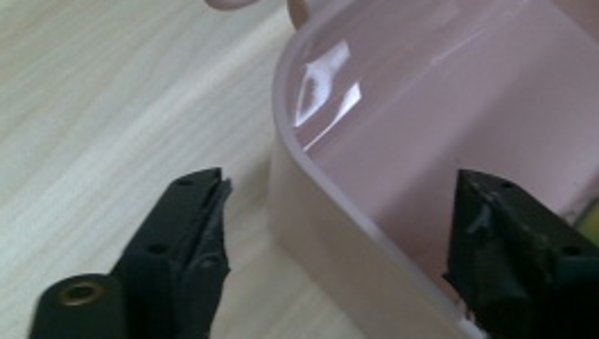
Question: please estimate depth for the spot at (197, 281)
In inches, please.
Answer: 3.1 in.

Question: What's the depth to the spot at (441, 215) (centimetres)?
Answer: 23.9 cm.

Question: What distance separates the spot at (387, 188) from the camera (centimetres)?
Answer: 23.9 cm.

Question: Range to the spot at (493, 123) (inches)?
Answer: 10.1 in.

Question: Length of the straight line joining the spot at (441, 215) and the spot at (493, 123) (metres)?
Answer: 0.059 m.

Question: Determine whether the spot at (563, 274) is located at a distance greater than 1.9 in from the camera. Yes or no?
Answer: Yes.

